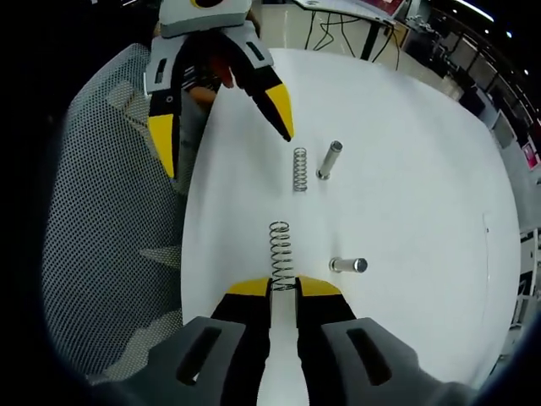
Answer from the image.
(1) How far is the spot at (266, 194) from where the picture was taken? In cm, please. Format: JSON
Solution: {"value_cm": 20.0}
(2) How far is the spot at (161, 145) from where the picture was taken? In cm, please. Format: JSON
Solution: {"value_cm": 10.4}
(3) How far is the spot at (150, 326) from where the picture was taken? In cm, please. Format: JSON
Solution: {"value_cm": 12.6}
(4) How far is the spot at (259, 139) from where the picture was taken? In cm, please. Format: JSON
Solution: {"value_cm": 22.8}
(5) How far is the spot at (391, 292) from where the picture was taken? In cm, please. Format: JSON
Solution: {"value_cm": 15.9}
